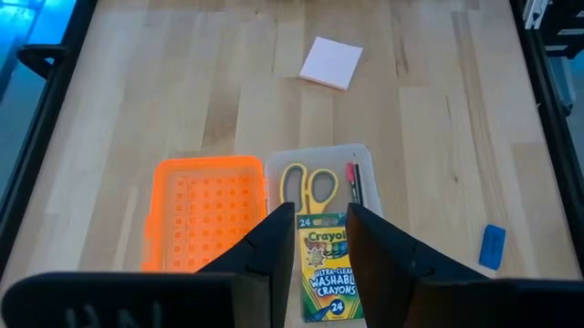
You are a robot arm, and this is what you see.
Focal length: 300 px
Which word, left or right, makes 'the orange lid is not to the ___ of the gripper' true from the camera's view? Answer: right
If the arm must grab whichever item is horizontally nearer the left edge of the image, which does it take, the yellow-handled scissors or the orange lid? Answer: the orange lid
